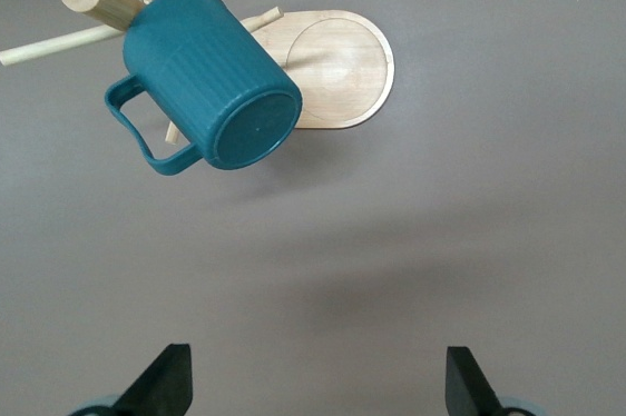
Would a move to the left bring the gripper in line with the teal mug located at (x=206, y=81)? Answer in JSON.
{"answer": true}

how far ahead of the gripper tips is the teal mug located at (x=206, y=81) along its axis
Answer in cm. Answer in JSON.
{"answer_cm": 10.0}

